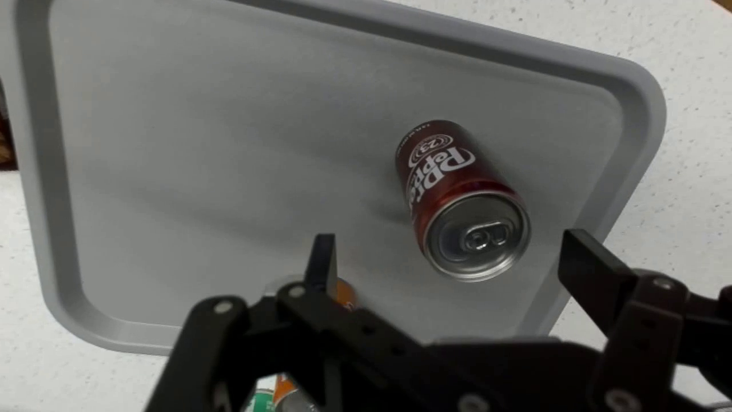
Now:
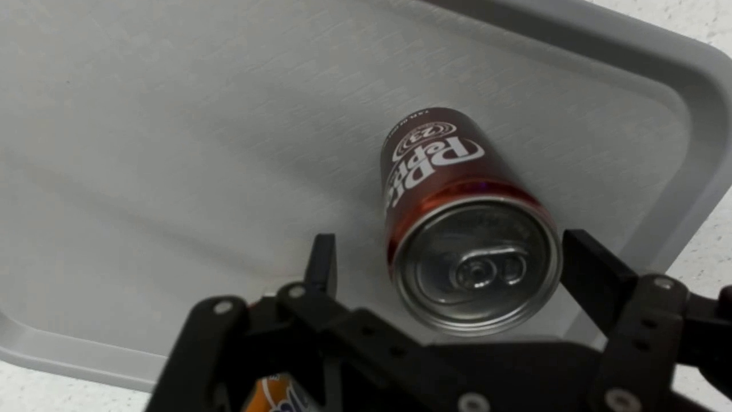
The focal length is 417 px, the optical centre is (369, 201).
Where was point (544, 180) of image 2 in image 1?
[518, 165]
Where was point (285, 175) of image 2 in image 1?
[321, 180]
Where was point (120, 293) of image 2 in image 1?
[194, 284]
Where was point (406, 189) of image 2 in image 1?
[425, 189]
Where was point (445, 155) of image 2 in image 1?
[449, 163]
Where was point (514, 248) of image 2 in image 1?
[500, 221]
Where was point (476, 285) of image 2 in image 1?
[477, 247]
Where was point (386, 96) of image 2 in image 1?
[396, 115]
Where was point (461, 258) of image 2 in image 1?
[466, 231]
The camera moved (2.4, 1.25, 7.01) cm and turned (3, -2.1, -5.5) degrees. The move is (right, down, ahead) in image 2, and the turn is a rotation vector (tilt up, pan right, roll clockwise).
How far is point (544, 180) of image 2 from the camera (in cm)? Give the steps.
Same point in image 1: (518, 165)
Lens distortion: small
With the camera's turn undone = (518, 165) rotated by (-3, 2.1, 5.5) degrees = (537, 202)
Shift in y = 202 − 180 = 22 px
Pixels from centre = 202 − 201 = 1 px
Depth = (focal length × move down − pixels from centre × move ahead) / shift = (417 × 1.25 − 1 × 7.01) / 22 = (521.25 − 7.01) / 22 = 514.24 / 22 = 23.4 cm
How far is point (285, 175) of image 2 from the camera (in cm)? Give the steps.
Same point in image 1: (321, 180)
Lens distortion: small
With the camera's turn undone = (321, 180) rotated by (-3, 2.1, 5.5) degrees = (338, 198)
Shift in x = 338 − 285 = 53 px
Pixels from centre = 338 − 369 = -31 px
Depth = (focal length × move right − pixels from centre × move ahead) / shift = (417 × 2.4 − (-31) × 7.01) / 53 = (1000.8 − (-217.31)) / 53 = 1218.11 / 53 = 23.0 cm
